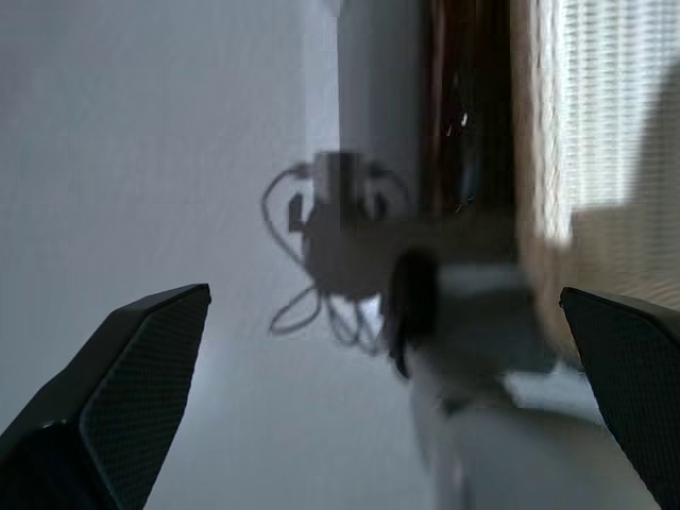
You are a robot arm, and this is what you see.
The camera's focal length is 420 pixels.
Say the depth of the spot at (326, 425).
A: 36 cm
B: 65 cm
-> B
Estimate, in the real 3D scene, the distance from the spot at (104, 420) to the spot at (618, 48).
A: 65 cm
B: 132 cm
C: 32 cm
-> C
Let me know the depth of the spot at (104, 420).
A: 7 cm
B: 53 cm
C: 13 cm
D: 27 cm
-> A
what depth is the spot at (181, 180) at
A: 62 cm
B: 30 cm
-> A
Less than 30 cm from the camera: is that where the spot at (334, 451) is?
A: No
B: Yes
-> A
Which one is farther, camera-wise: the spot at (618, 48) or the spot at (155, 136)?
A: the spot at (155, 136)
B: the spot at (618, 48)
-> A
